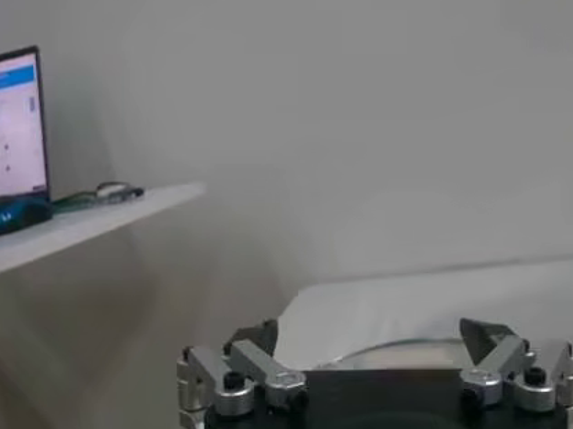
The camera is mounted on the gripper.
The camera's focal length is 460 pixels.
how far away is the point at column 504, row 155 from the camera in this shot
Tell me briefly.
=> Close to 24.8 inches.
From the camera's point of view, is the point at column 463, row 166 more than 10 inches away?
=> Yes
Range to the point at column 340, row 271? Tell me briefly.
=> Close to 30.0 inches.
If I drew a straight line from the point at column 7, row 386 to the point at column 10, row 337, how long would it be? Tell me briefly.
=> The distance is about 5.3 inches.
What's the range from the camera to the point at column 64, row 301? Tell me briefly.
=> Maybe 38.6 inches.
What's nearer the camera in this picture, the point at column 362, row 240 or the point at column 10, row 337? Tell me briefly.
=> Going with the point at column 362, row 240.
